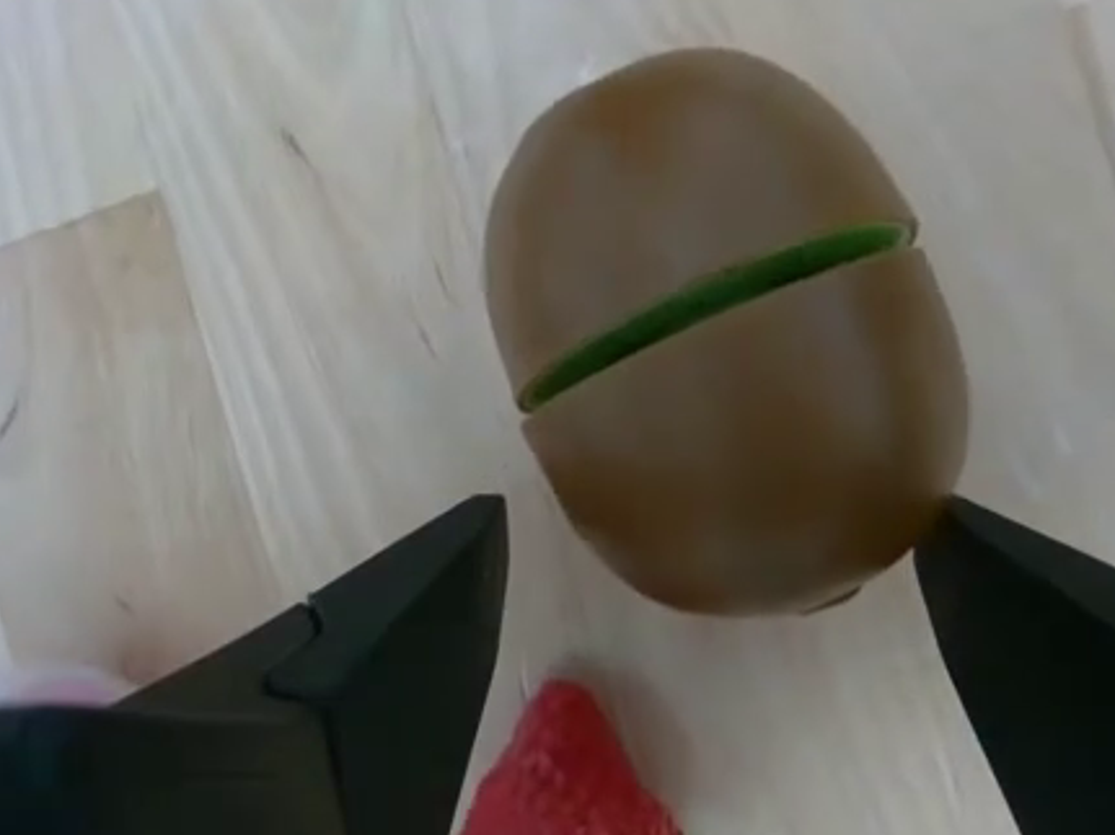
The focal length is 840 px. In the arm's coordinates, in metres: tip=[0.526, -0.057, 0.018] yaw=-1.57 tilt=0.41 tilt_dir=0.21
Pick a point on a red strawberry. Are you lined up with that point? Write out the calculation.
Red strawberry: pixel (565, 800)
Going straight down, the gripper lands at: (720, 538)
Gap right in the image: about -0.020 m
Gap up in the image: about -0.032 m
Image right, in the arm's axes = (cos(yaw), sin(yaw)) = (cos(-1.57), sin(-1.57)) = (0.001, -1.000)
Image up, in the arm's axes = (-sin(yaw), cos(yaw)) = (1.000, 0.001)
Move = gap right * image right + gap up * image up = -0.020 * (0.001, -1.000) + (-0.032) * (1.000, 0.001) = (-0.032, 0.020) m
New position = tip + move = (0.526, -0.057) + (-0.032, 0.020) = (0.494, -0.037) m
Length of the move = sqrt((-0.032)^2 + 0.020^2) = 0.038 m
Lined up (within 0.02 m)? 0.038 >= 0.02, so no
